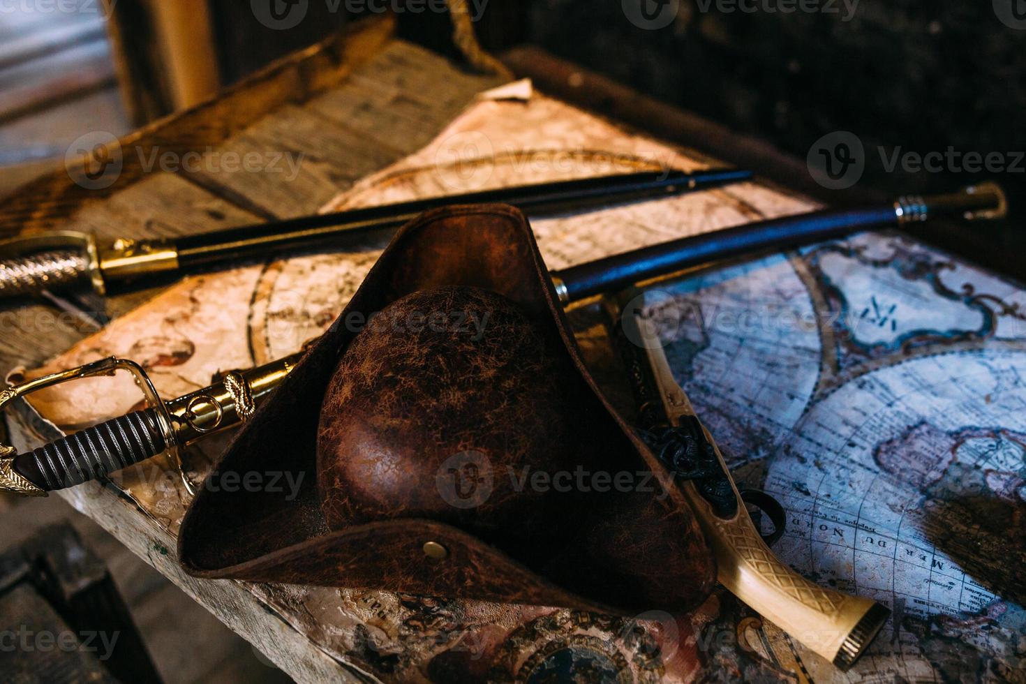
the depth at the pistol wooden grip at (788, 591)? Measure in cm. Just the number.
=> 63.1
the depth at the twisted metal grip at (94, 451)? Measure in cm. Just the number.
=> 69.1
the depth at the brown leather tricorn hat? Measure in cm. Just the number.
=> 61.5
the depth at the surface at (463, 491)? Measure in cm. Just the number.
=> 61.2
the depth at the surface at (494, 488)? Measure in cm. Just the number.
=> 61.6
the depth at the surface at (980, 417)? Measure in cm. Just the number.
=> 81.8
